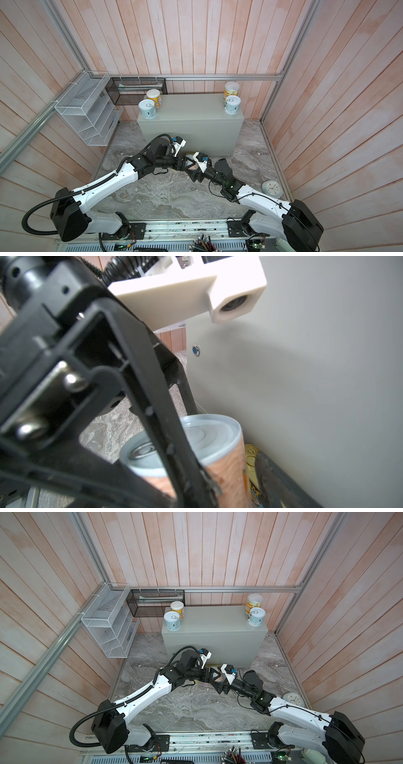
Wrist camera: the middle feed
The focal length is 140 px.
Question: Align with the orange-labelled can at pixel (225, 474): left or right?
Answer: right

